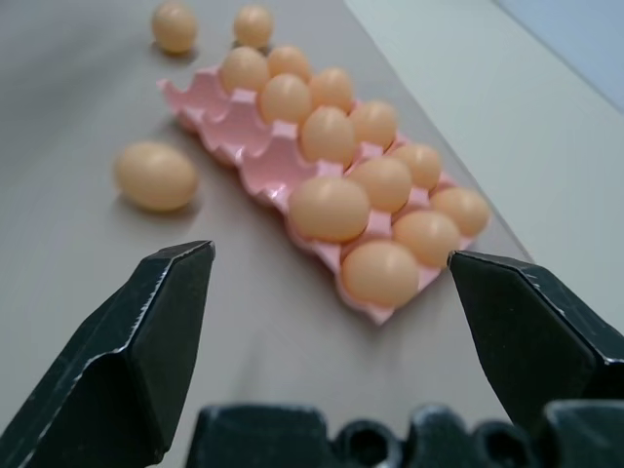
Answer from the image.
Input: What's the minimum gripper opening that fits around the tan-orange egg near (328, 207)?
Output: It measures about 4.6 cm.
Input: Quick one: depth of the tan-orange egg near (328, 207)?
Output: It's about 21.3 cm away.
